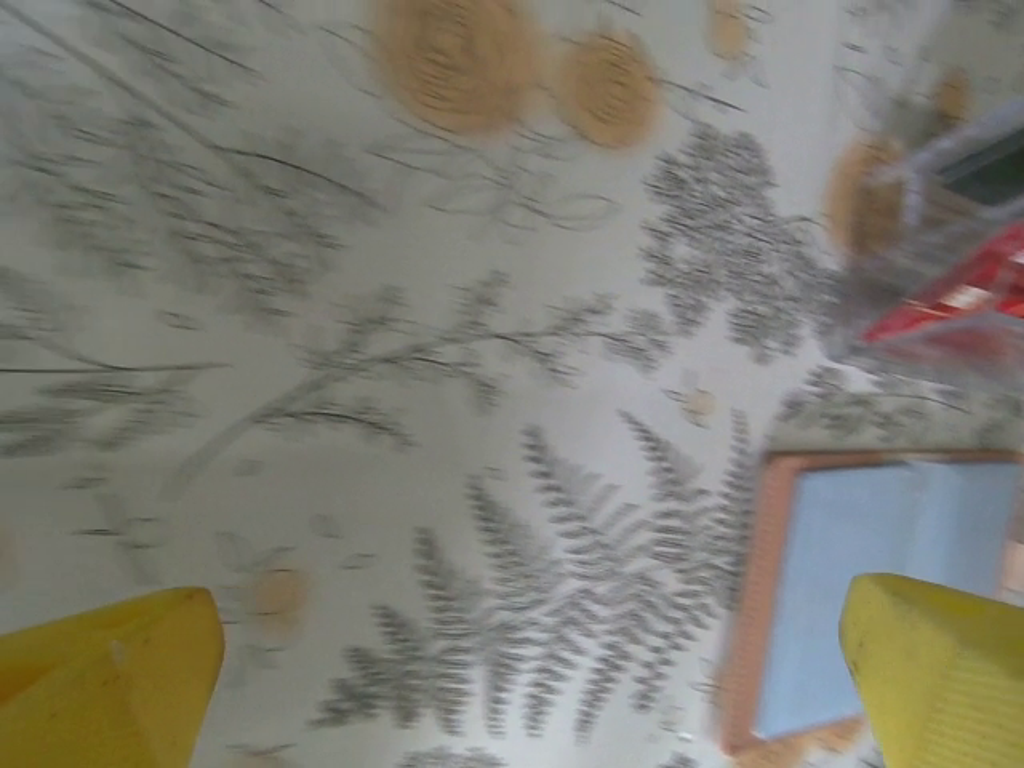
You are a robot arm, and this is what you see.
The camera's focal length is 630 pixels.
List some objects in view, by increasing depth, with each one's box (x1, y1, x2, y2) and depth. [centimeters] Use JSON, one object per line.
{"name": "red packet", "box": [861, 222, 1024, 357], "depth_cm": 18.0}
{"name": "clear plastic container", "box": [830, 99, 1024, 389], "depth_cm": 18.6}
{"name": "blue notebook", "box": [752, 461, 1021, 741], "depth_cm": 23.8}

